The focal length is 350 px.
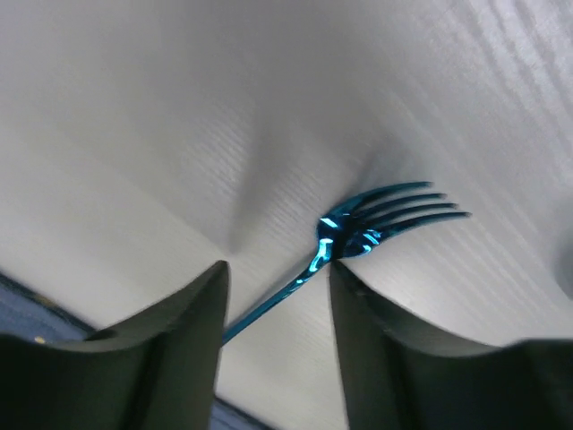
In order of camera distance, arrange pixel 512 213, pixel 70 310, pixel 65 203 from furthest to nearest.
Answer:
pixel 70 310, pixel 65 203, pixel 512 213

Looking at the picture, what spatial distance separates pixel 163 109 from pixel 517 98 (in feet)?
0.346

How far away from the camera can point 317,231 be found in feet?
0.450

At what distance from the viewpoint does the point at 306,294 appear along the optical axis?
164 mm

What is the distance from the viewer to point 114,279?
18.0 centimetres

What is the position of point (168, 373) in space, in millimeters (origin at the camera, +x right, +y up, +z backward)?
(-24, -31, -70)

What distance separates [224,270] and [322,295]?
0.052 m

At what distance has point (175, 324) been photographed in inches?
3.19

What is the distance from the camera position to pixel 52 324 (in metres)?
0.220

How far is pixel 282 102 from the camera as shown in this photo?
0.107 meters

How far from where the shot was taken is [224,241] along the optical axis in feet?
0.491

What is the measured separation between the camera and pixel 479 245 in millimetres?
131

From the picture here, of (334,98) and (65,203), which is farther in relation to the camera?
(65,203)

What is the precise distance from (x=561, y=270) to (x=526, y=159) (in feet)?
0.181

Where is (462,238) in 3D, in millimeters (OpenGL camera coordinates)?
(65, -8, -130)

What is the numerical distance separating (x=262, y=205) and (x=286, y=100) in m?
0.042

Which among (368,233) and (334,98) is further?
(368,233)

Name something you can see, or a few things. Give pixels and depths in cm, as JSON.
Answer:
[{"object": "blue fork", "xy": [376, 224], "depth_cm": 12.9}]
